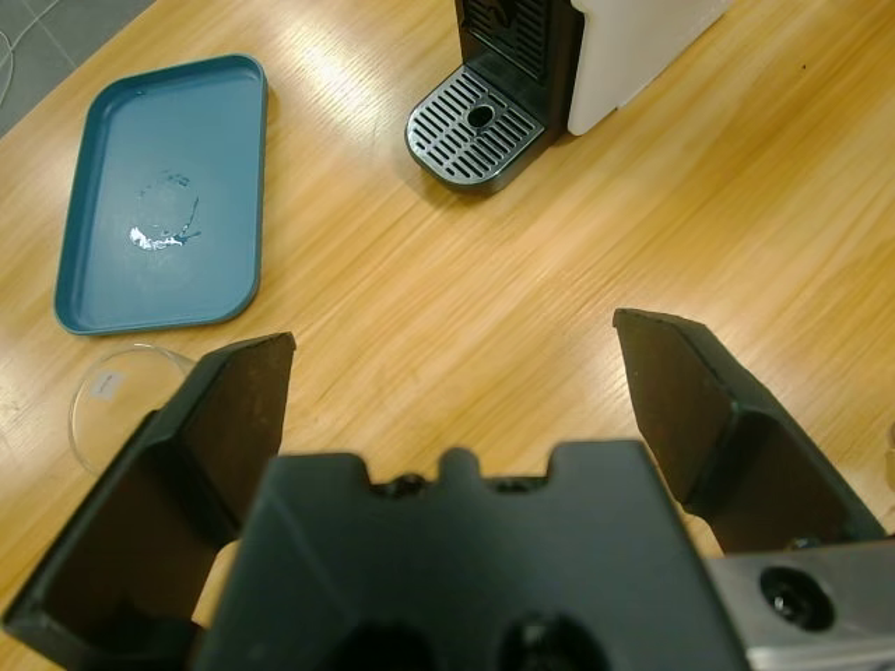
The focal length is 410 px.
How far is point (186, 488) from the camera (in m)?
0.08
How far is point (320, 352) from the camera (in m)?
0.30
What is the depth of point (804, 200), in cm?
27.8
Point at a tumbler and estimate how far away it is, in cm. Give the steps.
Location: (120, 397)
Edge pixels: (71, 446), (163, 346)
Size in the image = √((163 - 71)² + (446 - 346)²) = 136 px
Physical size ≈ 10.0 cm
Distance from the camera = focal length · physical size / size in the image = 410 · 10.0 / 136 = 30.1 cm
